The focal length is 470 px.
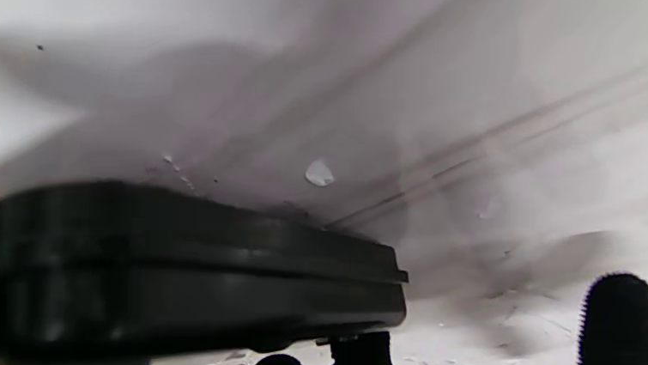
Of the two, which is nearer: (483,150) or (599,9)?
(599,9)

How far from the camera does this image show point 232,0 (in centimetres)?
9.5

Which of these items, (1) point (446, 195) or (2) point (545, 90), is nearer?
(2) point (545, 90)

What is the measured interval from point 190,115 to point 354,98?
40 mm

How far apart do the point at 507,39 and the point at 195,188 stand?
0.089 metres

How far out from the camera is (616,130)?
0.108m

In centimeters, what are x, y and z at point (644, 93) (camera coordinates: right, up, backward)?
(6.9, 1.9, -10.1)

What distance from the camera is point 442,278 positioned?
156mm

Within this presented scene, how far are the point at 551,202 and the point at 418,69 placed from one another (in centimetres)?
5.6

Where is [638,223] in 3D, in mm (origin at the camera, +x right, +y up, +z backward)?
(88, -12, -129)

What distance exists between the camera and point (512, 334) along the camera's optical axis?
0.178 m

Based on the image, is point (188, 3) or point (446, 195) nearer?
point (188, 3)

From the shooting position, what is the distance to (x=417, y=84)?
10.5cm

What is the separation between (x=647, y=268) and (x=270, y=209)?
4.64 inches

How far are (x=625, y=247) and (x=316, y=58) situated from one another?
0.353 feet

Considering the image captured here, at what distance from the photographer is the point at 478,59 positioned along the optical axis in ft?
0.324

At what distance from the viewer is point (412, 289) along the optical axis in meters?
0.162

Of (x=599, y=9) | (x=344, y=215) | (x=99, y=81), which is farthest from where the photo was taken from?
(x=344, y=215)

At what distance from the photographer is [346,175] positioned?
12.7 cm

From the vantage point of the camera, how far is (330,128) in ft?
0.379

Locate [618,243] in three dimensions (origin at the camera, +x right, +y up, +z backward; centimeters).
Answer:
(8.7, -1.8, -13.5)

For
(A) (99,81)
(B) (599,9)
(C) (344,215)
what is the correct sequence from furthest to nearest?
(C) (344,215) → (A) (99,81) → (B) (599,9)

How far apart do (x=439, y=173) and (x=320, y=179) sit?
32mm
